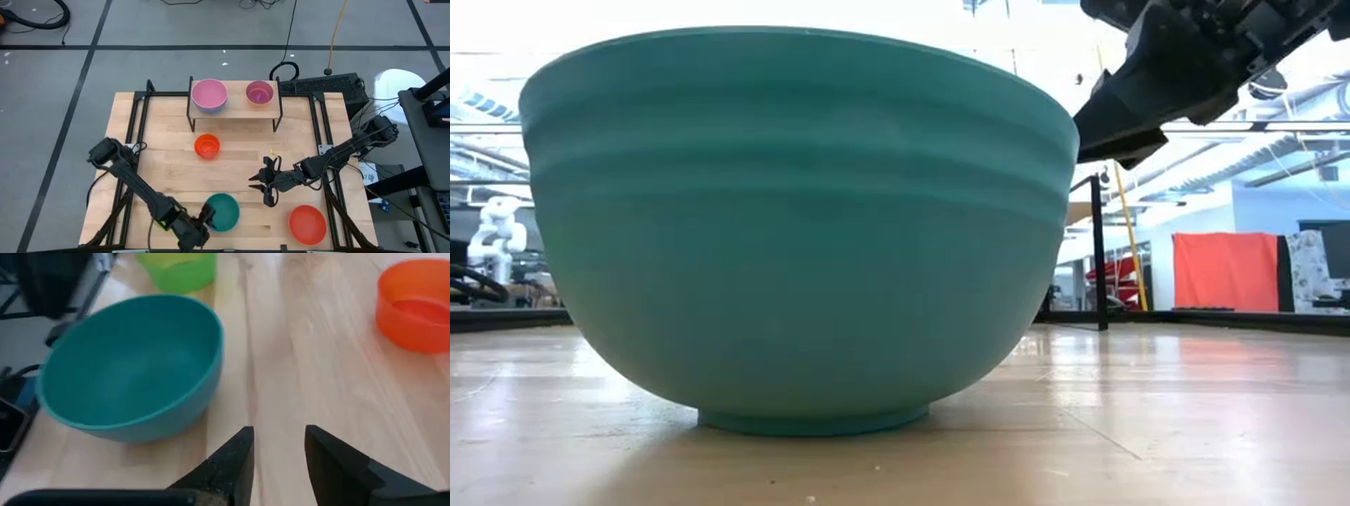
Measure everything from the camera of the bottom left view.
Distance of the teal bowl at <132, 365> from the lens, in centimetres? around 27.0 cm
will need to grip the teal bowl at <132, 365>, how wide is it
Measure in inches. around 5.5 in
